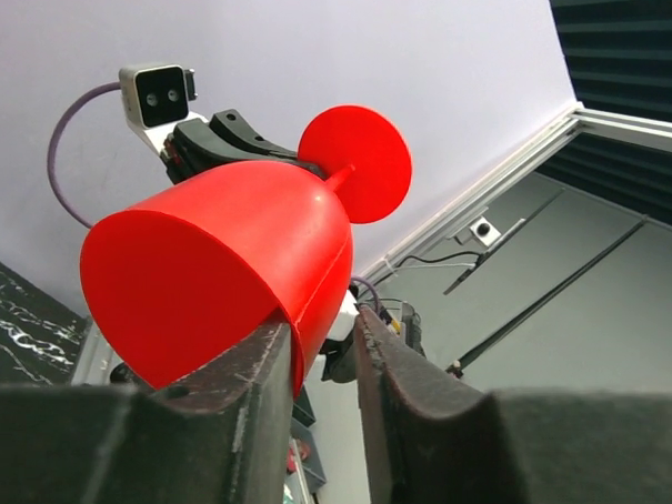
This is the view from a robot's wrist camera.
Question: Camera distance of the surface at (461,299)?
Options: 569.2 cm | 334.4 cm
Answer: 334.4 cm

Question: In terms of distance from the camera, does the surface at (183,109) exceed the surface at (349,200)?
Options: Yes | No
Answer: Yes

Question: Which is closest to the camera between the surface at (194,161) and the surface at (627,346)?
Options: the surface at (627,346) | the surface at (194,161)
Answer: the surface at (194,161)

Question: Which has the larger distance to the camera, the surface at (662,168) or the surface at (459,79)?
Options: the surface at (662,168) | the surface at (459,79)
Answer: the surface at (662,168)

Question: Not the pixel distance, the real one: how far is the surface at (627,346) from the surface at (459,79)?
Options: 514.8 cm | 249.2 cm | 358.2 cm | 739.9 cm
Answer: 249.2 cm

